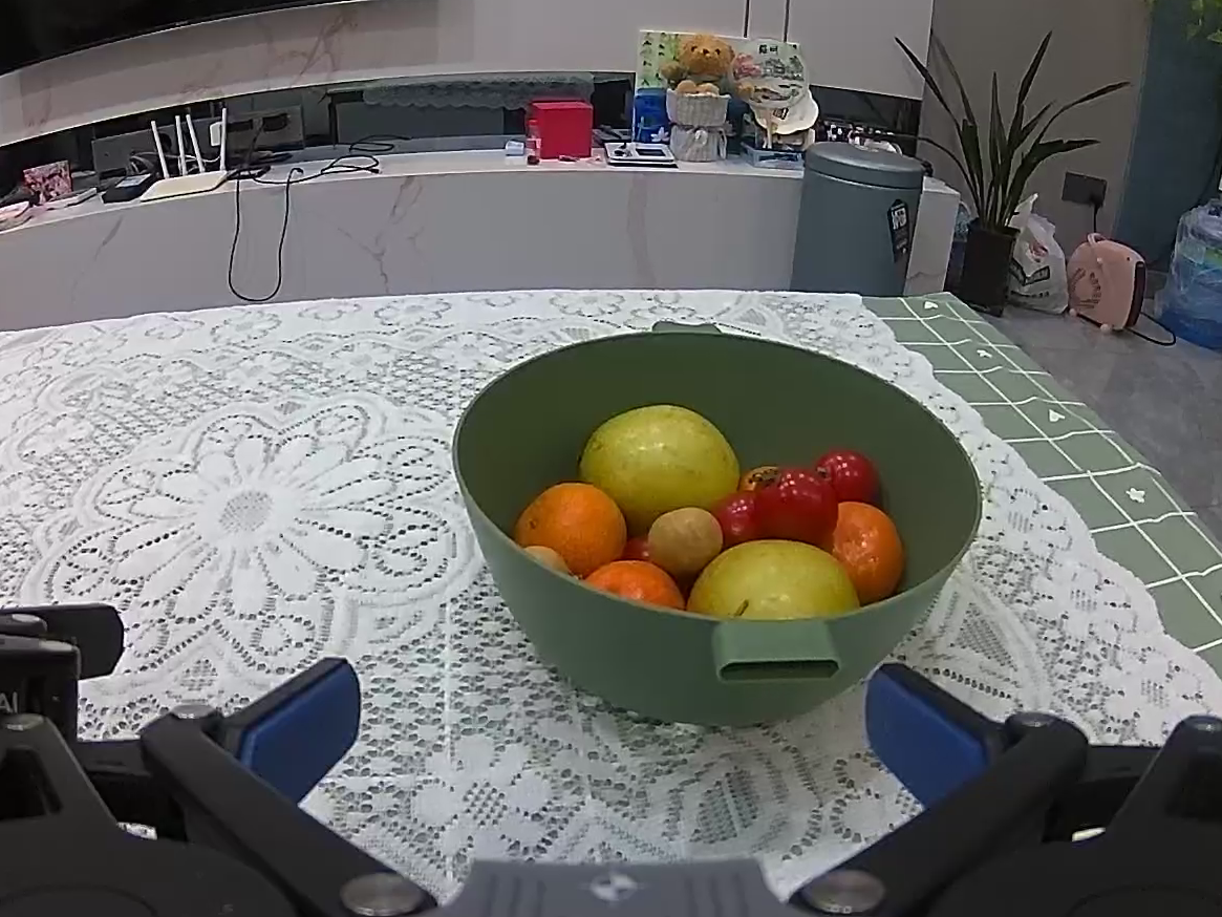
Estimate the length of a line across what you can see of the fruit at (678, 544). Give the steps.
Physical span ≈ 2.7 cm
Edges: (659, 564), (709, 514)
Span in the image = √((709 - 659)² + (564 - 514)²) = 71 px
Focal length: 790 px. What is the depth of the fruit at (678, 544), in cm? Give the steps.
Distance from the camera = focal length · physical span / span in the image = 790 · 2.7 / 71 = 30.0 cm
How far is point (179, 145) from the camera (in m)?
1.548
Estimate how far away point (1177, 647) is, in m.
0.304
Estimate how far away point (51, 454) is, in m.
0.414
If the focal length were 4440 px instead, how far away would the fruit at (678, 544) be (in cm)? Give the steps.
Distance from the camera = focal length · physical span / span in the image = 4440 · 2.7 / 71 = 168.8 cm
